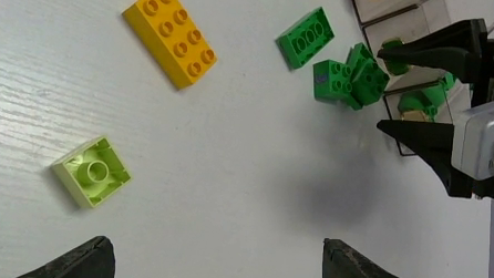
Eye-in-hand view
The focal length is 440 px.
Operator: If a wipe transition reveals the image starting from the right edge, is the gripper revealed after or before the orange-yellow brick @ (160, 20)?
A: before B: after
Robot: A
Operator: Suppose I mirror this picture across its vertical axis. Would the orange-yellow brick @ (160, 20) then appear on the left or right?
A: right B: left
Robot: A
